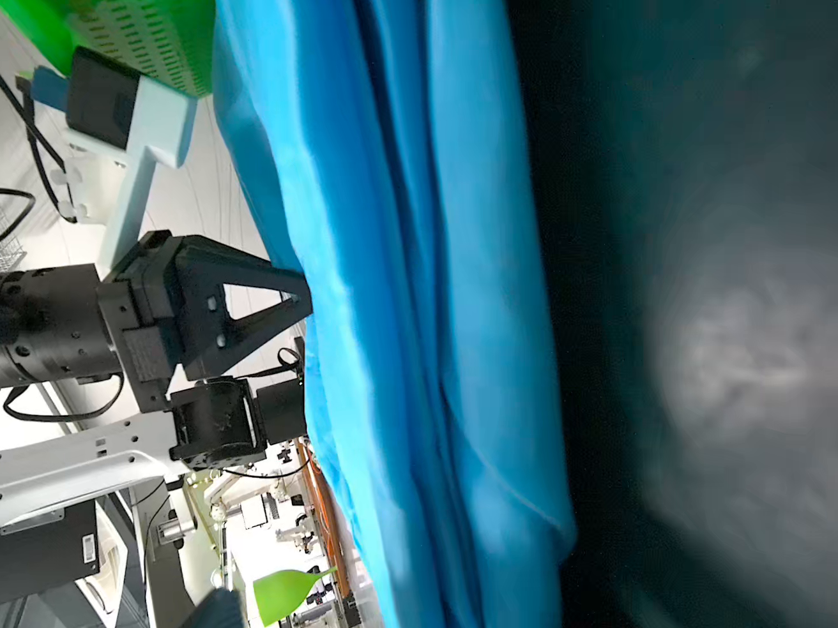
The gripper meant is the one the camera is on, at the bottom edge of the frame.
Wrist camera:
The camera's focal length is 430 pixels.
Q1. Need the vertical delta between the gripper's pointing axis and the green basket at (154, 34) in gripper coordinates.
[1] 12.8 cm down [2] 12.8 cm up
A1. 2

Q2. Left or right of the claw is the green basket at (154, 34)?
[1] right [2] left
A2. 2

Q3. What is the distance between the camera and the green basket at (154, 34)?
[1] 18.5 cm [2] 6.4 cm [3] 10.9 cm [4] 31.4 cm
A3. 1

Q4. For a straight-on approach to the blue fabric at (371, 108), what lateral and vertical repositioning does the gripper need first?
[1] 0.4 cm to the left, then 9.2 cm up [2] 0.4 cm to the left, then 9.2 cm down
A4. 1

